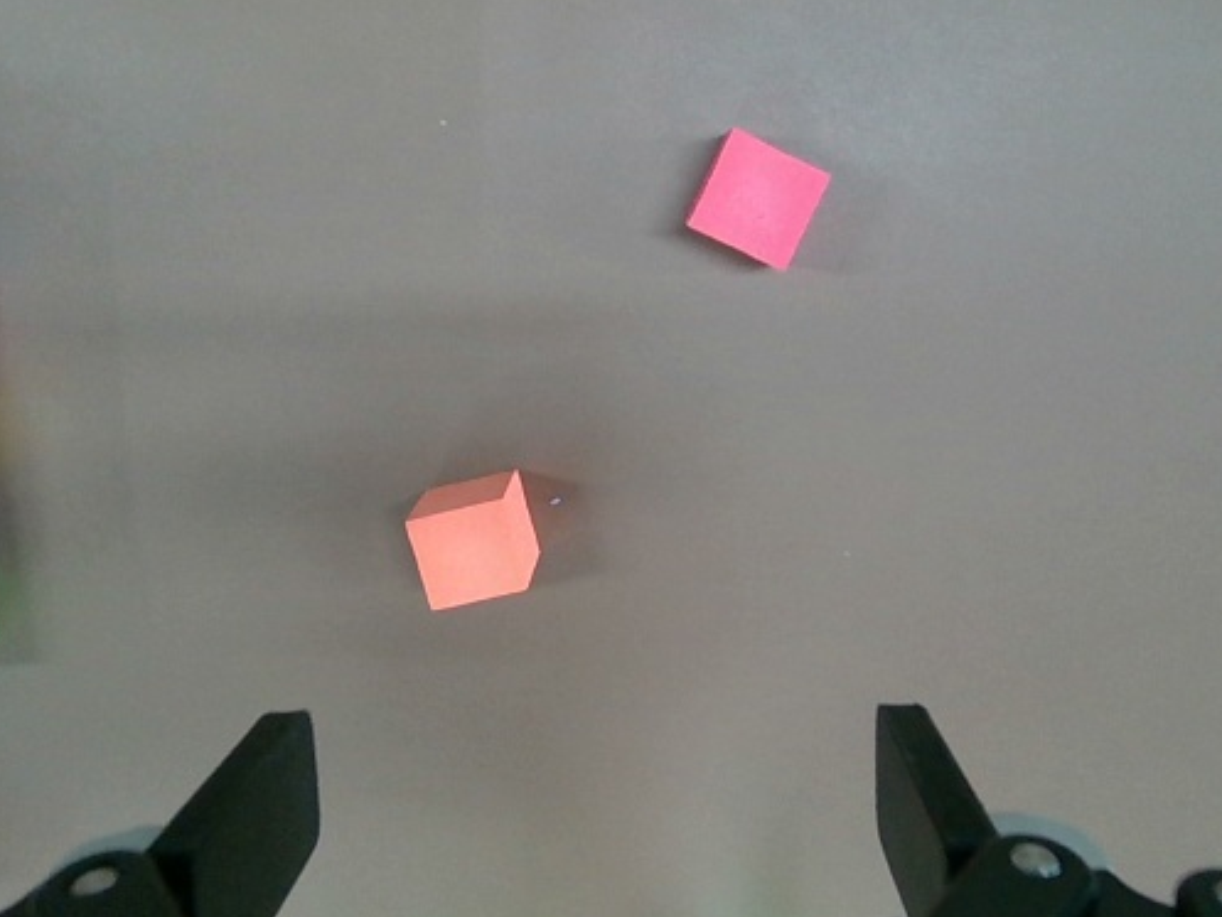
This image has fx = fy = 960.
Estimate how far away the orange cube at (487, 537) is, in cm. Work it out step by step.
Real size ~ 7.3 cm
Edges: (414, 556), (534, 526)
Size in the image = sqrt((534 - 414)**2 + (556 - 526)**2) = 124 px
Depth = focal length * real size / size in the image = 960 * 7.3 / 124 = 56.5 cm
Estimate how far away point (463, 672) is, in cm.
64.7
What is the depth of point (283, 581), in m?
0.63
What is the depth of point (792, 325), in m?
0.60
